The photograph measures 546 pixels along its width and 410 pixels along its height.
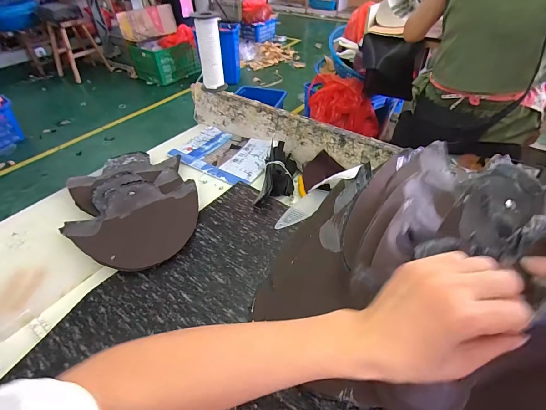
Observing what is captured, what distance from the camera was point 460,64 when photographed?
0.88 metres

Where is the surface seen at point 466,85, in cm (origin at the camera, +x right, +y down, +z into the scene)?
(59.9, -36.9, 90.6)

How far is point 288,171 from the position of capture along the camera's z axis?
537 millimetres

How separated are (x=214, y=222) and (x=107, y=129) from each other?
193.5 centimetres

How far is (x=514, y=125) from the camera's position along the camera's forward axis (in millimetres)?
924

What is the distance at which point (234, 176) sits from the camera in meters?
0.57

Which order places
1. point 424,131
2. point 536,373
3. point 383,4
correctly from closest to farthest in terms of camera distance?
point 536,373 → point 424,131 → point 383,4

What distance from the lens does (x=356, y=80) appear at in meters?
1.54

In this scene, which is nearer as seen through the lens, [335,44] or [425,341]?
[425,341]

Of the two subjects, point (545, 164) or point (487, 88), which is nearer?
point (487, 88)

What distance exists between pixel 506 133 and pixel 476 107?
13.1 centimetres

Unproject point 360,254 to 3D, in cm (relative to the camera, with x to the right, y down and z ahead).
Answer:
(8.2, 4.7, 27.4)

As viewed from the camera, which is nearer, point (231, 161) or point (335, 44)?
point (231, 161)

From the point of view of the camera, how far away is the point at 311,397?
0.29 meters

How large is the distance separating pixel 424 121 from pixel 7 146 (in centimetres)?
232.1

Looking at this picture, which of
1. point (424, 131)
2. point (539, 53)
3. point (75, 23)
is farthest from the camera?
point (75, 23)

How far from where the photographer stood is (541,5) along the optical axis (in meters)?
0.72

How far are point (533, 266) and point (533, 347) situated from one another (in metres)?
0.08

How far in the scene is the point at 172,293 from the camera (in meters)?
0.37

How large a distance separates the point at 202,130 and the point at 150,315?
0.45 metres

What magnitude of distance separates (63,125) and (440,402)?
8.260 feet

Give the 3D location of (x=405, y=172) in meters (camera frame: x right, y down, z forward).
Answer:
(0.152, -0.037, 0.337)

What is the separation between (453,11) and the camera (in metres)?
0.83
